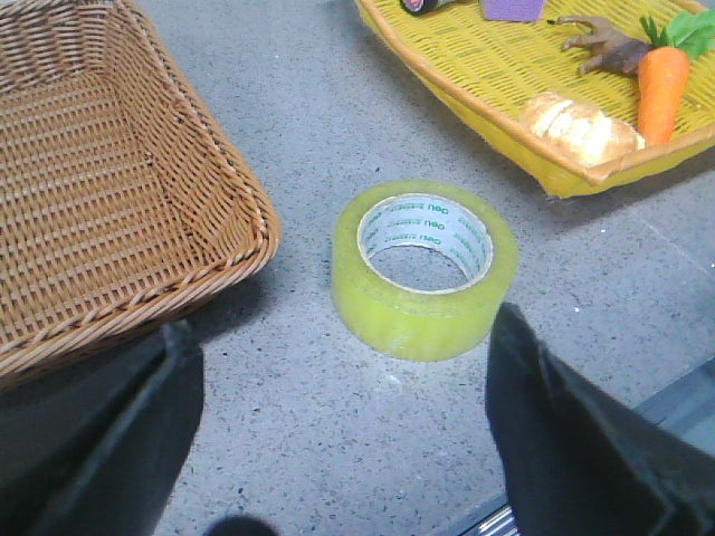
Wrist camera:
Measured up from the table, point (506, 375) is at 191 mm.
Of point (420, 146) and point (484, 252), point (420, 146) is lower.
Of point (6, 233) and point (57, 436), point (6, 233) is lower.
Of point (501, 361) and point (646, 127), point (646, 127) is lower.
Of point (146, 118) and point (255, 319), point (146, 118) is higher.
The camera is 287 mm above the table.
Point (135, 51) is 59 mm above the table.
